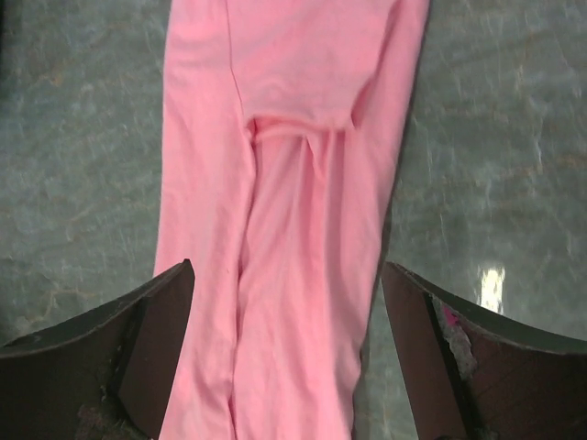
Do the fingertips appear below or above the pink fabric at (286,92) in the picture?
Below.
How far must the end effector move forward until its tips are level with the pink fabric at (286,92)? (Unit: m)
0.190 m.
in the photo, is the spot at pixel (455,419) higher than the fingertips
No.
